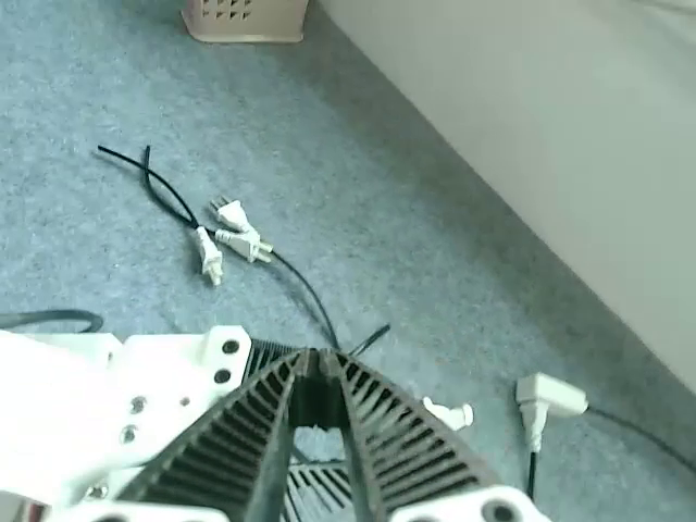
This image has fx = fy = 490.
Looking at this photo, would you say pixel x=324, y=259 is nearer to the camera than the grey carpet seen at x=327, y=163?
yes

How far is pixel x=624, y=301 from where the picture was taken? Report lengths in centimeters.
approximately 50.0 centimetres

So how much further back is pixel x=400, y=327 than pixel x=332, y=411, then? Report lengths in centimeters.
approximately 30.9 centimetres

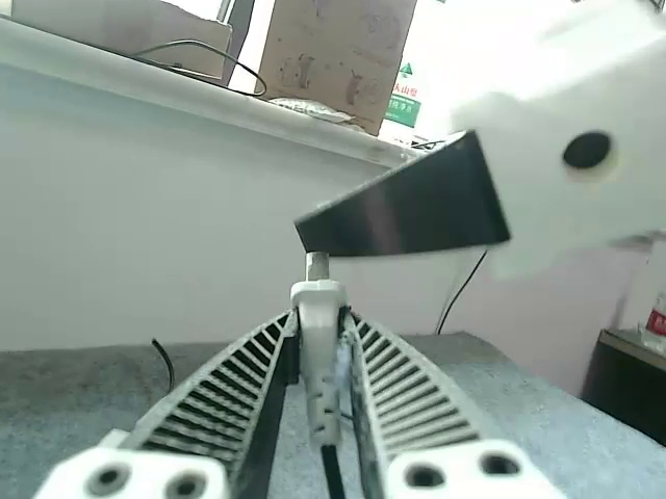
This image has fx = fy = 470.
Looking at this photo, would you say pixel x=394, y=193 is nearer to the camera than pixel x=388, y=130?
yes

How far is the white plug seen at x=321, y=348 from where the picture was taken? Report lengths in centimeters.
approximately 12.5 centimetres

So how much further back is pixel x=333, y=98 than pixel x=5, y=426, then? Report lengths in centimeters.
approximately 17.4 centimetres

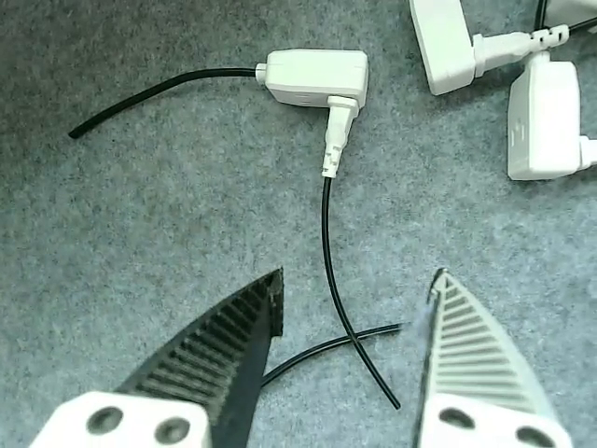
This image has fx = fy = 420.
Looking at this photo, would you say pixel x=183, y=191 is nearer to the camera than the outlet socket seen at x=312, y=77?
no

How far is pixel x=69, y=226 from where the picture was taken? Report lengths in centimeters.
approximately 26.3 centimetres

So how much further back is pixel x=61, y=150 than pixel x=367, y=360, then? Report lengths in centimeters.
approximately 4.1 centimetres

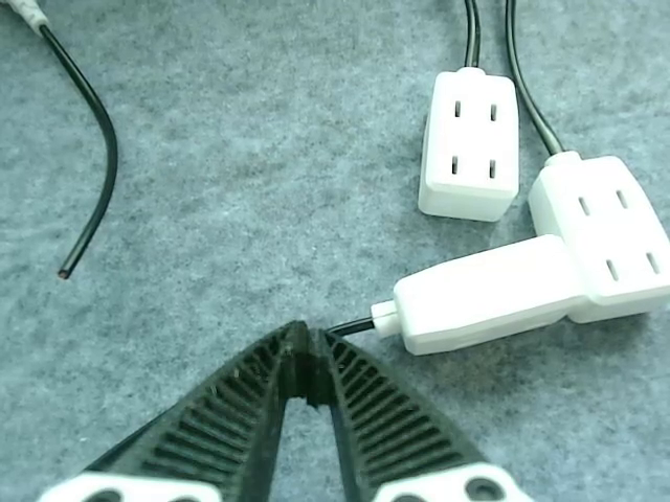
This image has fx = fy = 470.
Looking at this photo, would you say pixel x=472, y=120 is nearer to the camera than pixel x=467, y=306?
no

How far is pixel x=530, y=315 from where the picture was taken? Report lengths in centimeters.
approximately 12.8 centimetres

